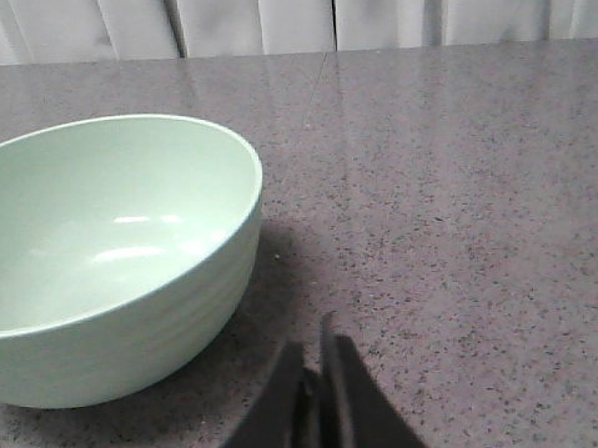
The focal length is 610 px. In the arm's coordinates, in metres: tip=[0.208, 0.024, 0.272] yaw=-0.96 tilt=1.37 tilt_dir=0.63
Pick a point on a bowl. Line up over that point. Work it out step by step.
Bowl: pixel (83, 251)
Spot straight below the gripper: below the picture
Gap right in the picture ≈ -0.166 m
Gap up in the picture ≈ 0.249 m
Picture right, in the arm's axes = (cos(yaw), sin(yaw)) = (cos(-0.96), sin(-0.96)) = (0.574, -0.819)
Picture up, in the arm's axes = (-sin(yaw), cos(yaw)) = (0.819, 0.574)
Move = gap right × picture right + gap up × picture up = -0.166 × (0.574, -0.819) + 0.249 × (0.819, 0.574) = (0.109, 0.279) m
Target = tip + move = (0.208, 0.024) + (0.109, 0.279) = (0.317, 0.303) m
Distance to move = √(0.109² + 0.279²) = 0.300 m
Lined up before moving (within 0.02 m)? 0.300 ≥ 0.02, so no
